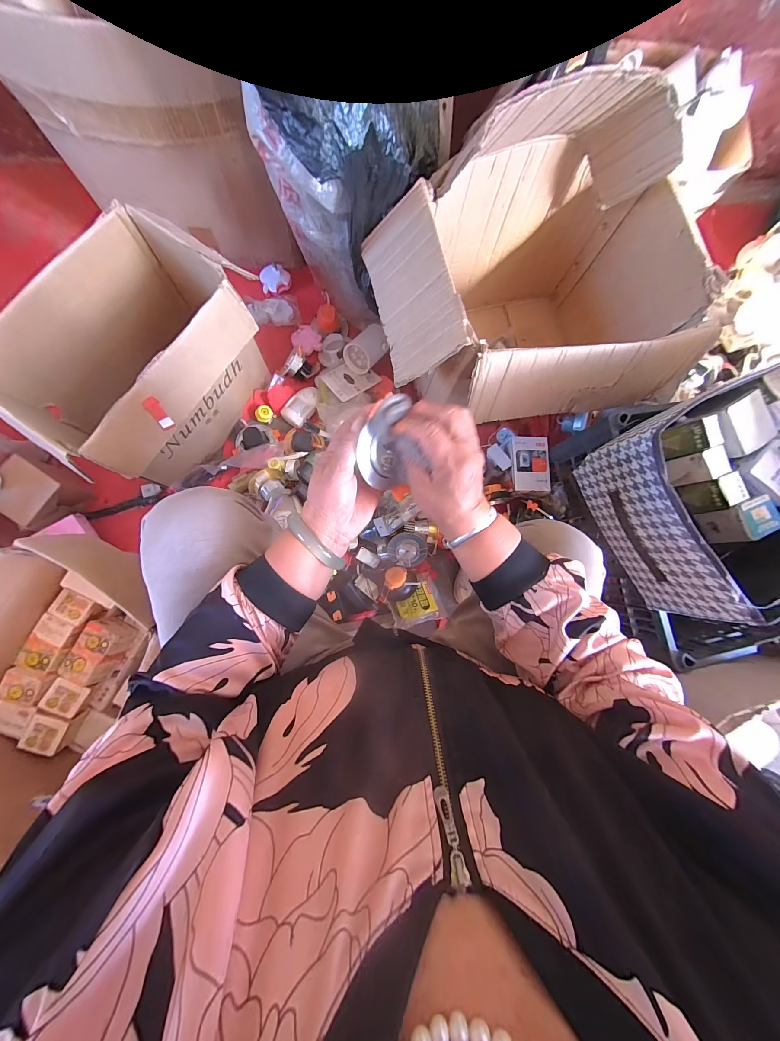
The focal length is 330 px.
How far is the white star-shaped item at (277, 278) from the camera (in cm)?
83.5
